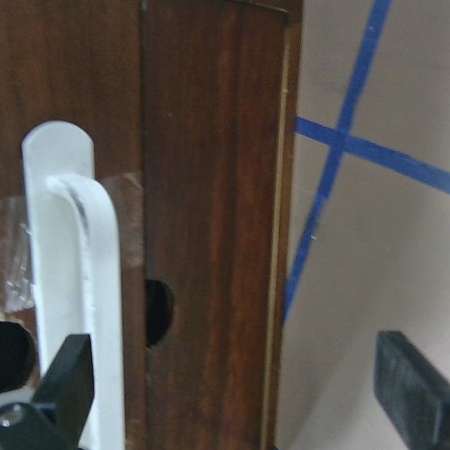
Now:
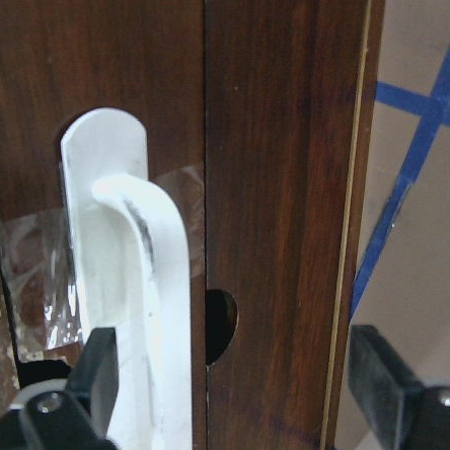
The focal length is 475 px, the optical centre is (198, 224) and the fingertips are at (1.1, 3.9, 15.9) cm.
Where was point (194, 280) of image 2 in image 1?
[133, 269]
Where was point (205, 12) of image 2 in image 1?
[142, 54]
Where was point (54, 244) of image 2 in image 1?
[15, 224]
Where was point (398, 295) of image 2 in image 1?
[321, 299]
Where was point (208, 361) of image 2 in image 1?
[149, 343]
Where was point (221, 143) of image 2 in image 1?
[157, 157]
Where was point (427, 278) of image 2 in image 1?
[342, 283]
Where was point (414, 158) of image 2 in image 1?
[325, 180]
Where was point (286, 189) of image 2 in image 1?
[217, 200]
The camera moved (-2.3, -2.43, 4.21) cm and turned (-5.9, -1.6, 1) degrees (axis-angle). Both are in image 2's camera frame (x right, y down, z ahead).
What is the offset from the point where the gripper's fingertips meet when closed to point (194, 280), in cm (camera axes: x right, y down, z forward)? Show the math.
Same point in image 1: (133, 269)
Lens distortion: small
Without the rotation = (133, 269) rotated by (5.9, 1.6, -1) degrees = (147, 221)
Shift in y = 221 - 280 = -59 px
Pixels from centre = 221 - 224 = -3 px
Depth = (focal length * move down - pixels from centre * move ahead) / shift = (475 * (-2.43) - (-3) * 4.21) / (-59) = (-1154.25 - (-12.63)) / (-59) = -1141.62 / (-59) = 19.3 cm
Right of the camera = (x - centre x) * depth / focal length = (194 - 198) * 19.3 / 475 = -0.2 cm
Down from the camera = (y - centre y) * depth / focal length = (280 - 224) * 19.3 / 475 = 2.3 cm
From the fingertips = (right, down, depth) - fingertips = (-0.2, 2.3, 19.3) - (1.1, 3.9, 15.9) = (-1.3, -1.6, 3.4) cm
Between the fingers? no
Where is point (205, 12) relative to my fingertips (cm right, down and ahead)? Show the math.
Same point in image 1: (142, 54)
Lens distortion: small
Without the rotation = (142, 54) rotated by (5.9, 1.6, -1) degrees = (150, -2)
Shift in x = 150 - 205 = -55 px
Pixels from centre = 150 - 198 = -48 px
Depth = (focal length * move right - pixels from centre * move ahead) / shift = (475 * (-2.3) - (-48) * 4.21) / (-55) = (-1092.5 - (-202.08)) / (-55) = -890.42 / (-55) = 16.2 cm
Right of the camera = (x - centre x) * depth / focal length = (205 - 198) * 16.2 / 475 = 0.2 cm
Down from the camera = (y - centre y) * depth / focal length = (12 - 224) * 16.2 / 475 = -7.2 cm
From the fingertips = (right, down, depth) - fingertips = (0.2, -7.2, 16.2) - (1.1, 3.9, 15.9) = (-0.9, -11.1, 0.3) cm
Between the fingers? no
